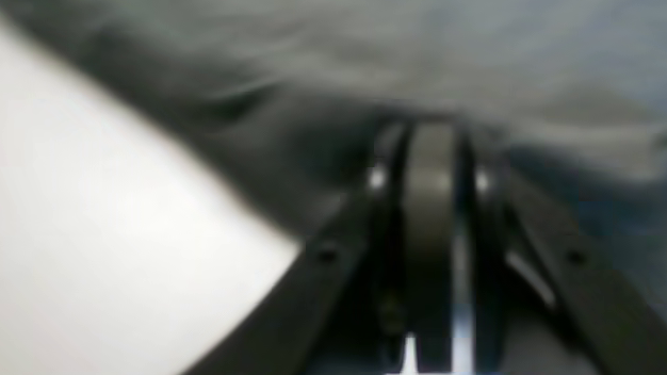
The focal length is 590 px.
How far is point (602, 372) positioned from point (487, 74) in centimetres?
15.0

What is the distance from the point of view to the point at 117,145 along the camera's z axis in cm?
18.8

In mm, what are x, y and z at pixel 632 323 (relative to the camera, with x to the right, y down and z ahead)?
(36, 16, 64)

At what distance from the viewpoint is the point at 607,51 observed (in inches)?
7.74

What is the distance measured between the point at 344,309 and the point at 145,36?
0.158 meters

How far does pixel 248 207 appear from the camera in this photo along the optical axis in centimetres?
17.6

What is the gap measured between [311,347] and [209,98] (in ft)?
0.457

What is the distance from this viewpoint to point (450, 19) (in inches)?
8.13

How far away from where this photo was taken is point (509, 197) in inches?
3.69

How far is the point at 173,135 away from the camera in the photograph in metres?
0.189

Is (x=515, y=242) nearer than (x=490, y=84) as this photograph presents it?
Yes

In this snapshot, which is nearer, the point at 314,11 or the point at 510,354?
the point at 510,354

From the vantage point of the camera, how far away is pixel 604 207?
16.1cm

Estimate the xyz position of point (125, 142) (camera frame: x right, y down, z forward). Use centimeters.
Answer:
(-6.0, -1.3, 18.9)

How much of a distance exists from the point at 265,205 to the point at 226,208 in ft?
0.036

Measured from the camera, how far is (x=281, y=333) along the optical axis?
0.230 ft

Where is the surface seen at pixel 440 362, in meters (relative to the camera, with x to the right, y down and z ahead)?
(0.018, 0.030, 0.097)

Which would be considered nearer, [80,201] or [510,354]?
[510,354]

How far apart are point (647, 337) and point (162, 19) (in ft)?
0.624

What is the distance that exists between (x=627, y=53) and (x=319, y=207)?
123 mm

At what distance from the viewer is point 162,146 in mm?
187
